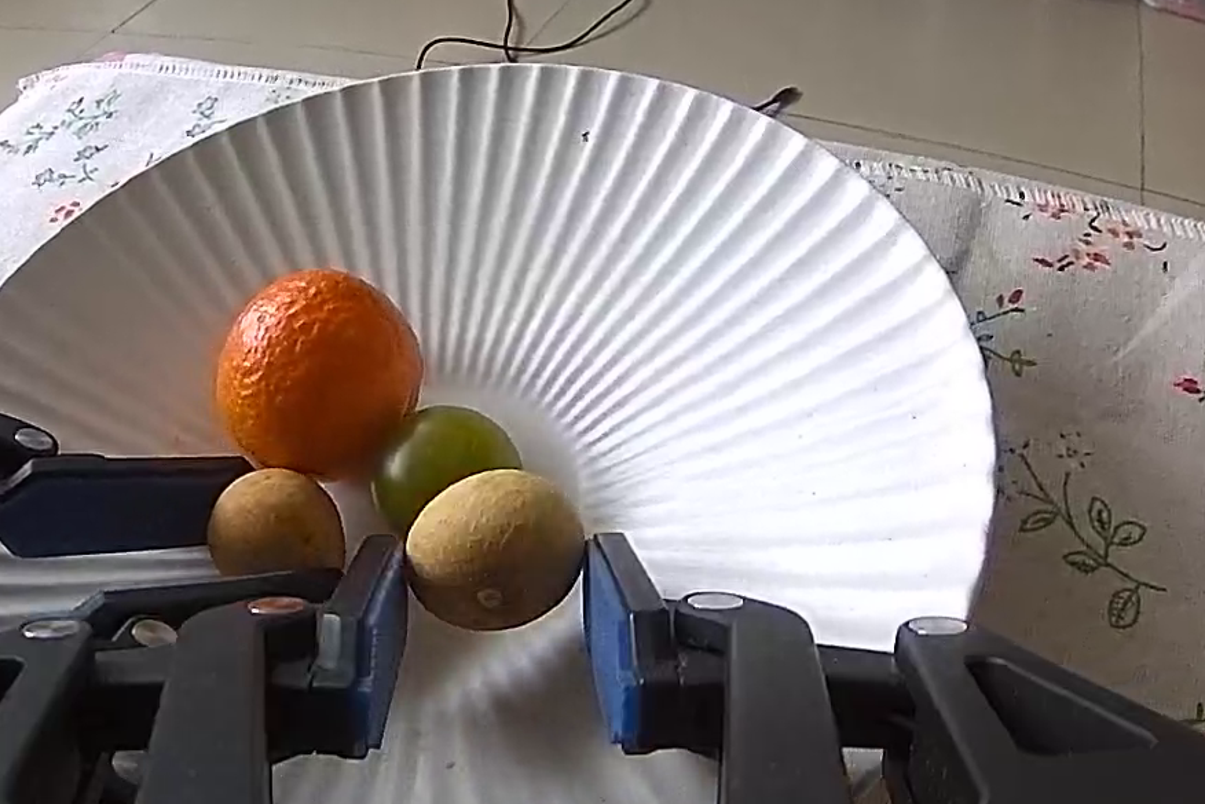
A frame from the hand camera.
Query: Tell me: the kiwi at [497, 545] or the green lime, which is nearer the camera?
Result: The kiwi
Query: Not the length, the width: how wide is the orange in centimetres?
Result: 3.7 centimetres
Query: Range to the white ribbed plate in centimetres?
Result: 19.3 centimetres
